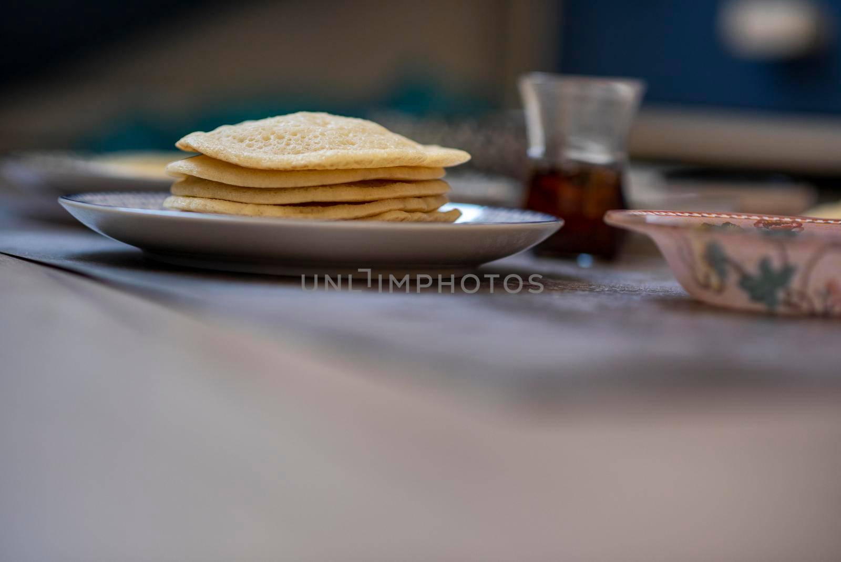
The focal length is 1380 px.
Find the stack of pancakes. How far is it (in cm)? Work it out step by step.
Pixel: (312, 170)
Opposite edges: (168, 165), (466, 160)
Apparent size = sqrt((466 - 168)^2 + (165 - 160)^2) = 298 px
Physical size: about 12.3 cm
Distance from the camera = focal length * physical size / apparent size = 1380 * 12.3 / 298 = 57.0 cm
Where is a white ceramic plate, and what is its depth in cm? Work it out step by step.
Pixel: (308, 239)
Opposite edges: (59, 202), (553, 232)
Apparent size = sqrt((553 - 59)^2 + (232 - 202)^2) = 495 px
Physical size: about 19.4 cm
Distance from the camera = focal length * physical size / apparent size = 1380 * 19.4 / 495 = 54.1 cm
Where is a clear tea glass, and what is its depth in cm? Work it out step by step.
Pixel: (578, 154)
Opposite edges: (576, 76), (580, 252)
Apparent size = sqrt((580 - 576)^2 + (252 - 76)^2) = 176 px
Physical size: about 9.3 cm
Distance from the camera = focal length * physical size / apparent size = 1380 * 9.3 / 176 = 72.9 cm
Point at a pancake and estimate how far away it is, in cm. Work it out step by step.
Pixel: (317, 144)
Opposite edges: (181, 139), (469, 154)
Apparent size = sqrt((469 - 181)^2 + (154 - 139)^2) = 288 px
Physical size: about 11.9 cm
Distance from the camera = focal length * physical size / apparent size = 1380 * 11.9 / 288 = 57.0 cm
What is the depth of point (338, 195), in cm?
56.3
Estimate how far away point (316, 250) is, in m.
0.531
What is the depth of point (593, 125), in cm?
72.2
